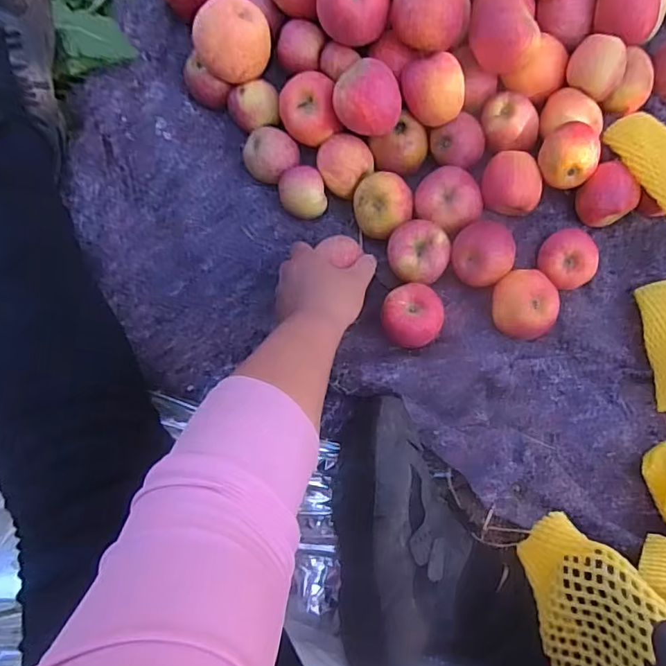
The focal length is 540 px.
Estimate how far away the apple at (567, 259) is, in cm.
63.5
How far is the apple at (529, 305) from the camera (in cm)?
62.4
